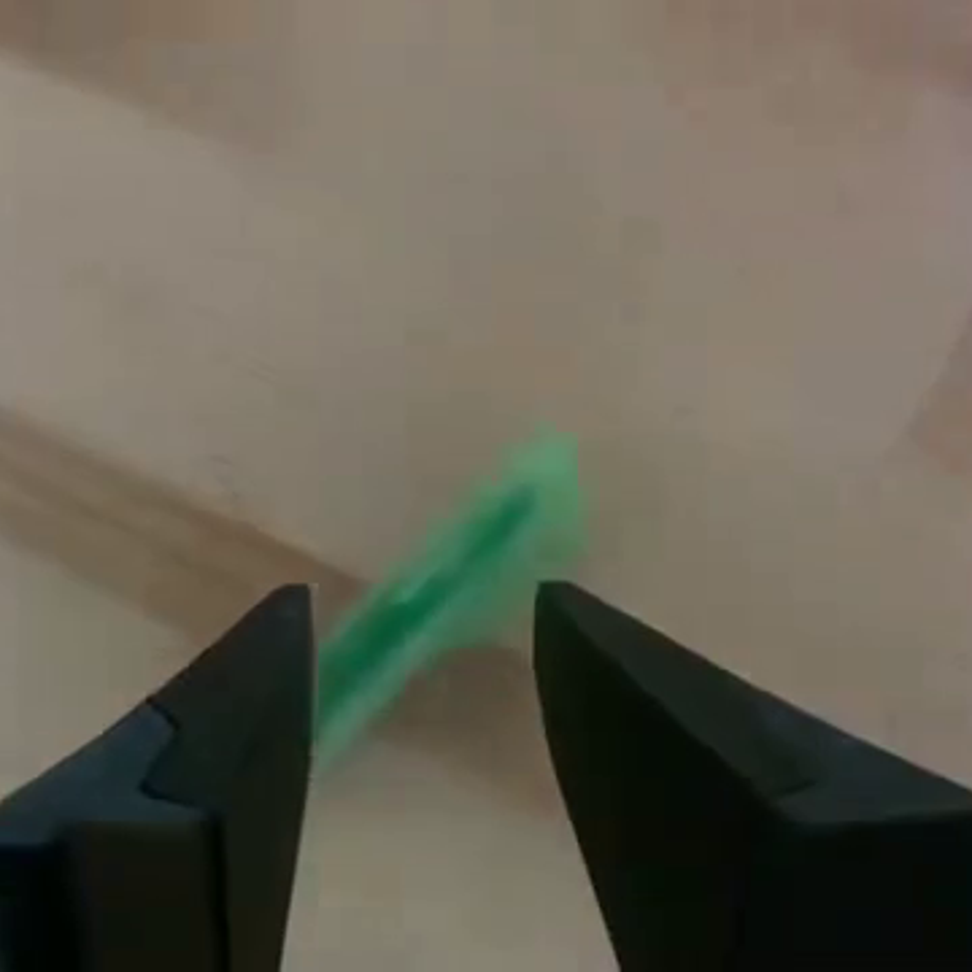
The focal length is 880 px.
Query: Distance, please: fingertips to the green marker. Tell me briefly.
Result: About 0.5 cm.
